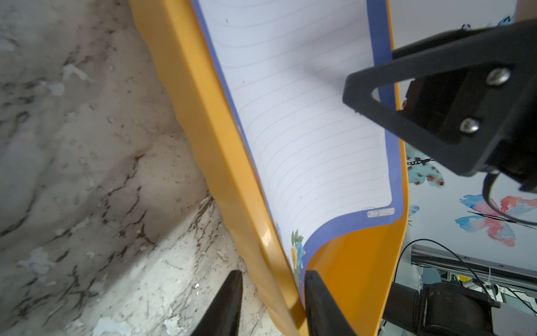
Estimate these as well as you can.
1. How far left or right should I steer the arm to line up with the shallow yellow-orange plastic tray at (x=355, y=261)?
10 cm to the right.
2. how far ahead along the gripper direction is the shallow yellow-orange plastic tray at (x=355, y=261)
~9 cm.
